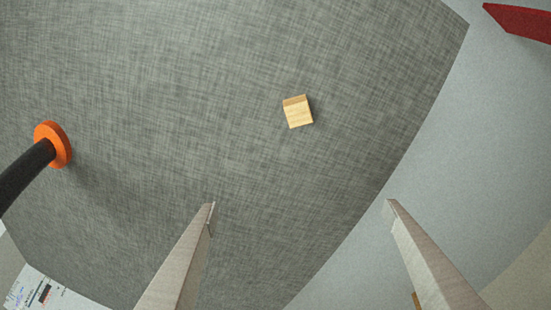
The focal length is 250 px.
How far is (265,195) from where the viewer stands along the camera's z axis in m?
0.368

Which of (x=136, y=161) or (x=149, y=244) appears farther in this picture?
(x=149, y=244)

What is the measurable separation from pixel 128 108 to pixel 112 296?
28.91 inches

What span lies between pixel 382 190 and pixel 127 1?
5.410ft

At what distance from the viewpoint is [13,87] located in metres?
0.259

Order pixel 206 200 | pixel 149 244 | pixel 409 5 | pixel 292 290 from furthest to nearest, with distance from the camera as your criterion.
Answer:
pixel 292 290, pixel 149 244, pixel 206 200, pixel 409 5

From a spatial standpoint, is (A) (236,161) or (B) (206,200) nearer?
(A) (236,161)

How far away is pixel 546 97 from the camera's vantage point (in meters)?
1.113

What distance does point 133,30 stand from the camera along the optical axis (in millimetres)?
242

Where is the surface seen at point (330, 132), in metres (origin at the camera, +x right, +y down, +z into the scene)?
(0.071, -0.029, 0.314)

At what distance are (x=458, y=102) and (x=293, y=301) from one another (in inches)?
94.42

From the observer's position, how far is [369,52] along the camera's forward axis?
26.0 centimetres

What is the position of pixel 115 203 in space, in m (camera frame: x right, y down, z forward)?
(-0.294, 0.090, 0.386)

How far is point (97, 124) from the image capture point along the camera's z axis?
30.5 cm

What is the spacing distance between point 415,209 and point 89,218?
75.88 inches

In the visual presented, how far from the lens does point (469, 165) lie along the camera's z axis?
1.444 metres

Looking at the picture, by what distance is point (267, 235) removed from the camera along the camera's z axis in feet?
1.364
